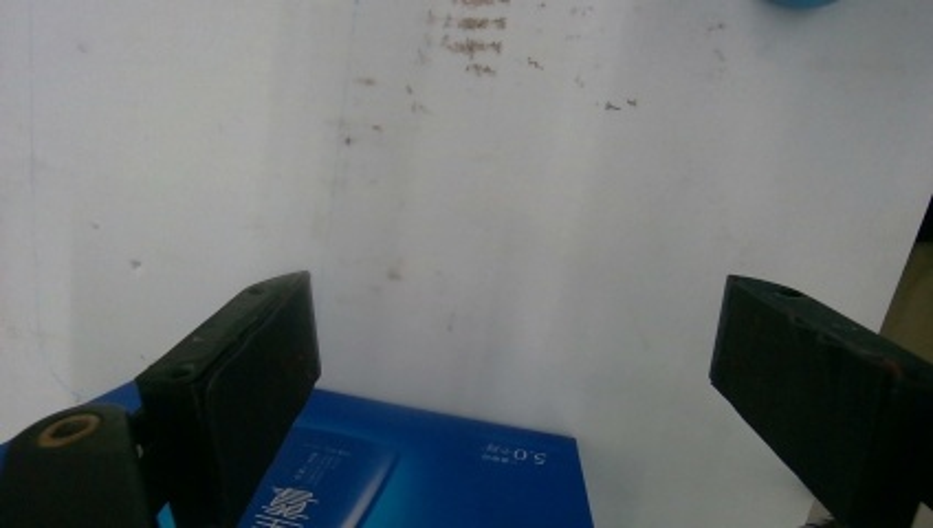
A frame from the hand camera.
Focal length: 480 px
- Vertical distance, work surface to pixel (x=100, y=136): 0 inches
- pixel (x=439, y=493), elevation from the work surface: 3 inches
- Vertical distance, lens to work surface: 10 inches
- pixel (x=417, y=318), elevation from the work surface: 0 inches
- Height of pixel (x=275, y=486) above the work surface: 4 inches
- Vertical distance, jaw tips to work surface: 6 inches
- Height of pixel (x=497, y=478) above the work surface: 2 inches
